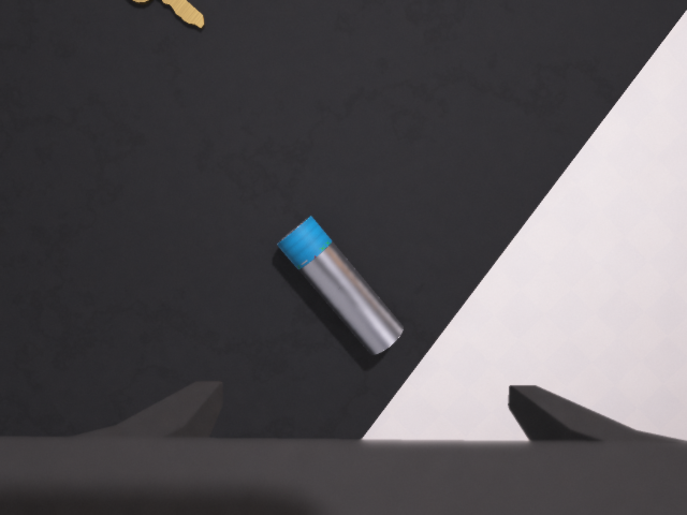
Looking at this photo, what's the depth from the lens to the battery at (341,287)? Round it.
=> About 0.23 m.
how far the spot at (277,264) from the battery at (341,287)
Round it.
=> About 0.04 m.
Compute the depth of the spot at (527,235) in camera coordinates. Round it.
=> About 0.25 m.
